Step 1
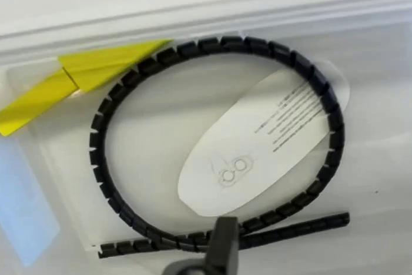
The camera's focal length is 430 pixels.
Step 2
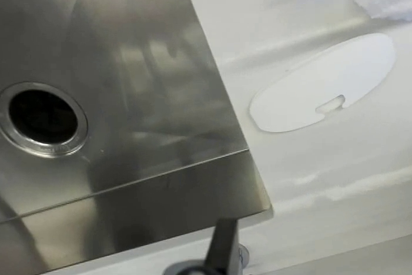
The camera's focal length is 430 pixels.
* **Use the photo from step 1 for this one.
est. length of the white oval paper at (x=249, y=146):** 13 centimeters
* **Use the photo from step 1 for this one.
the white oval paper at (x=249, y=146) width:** 6 centimeters
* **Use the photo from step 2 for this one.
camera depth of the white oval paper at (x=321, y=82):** 41 centimeters
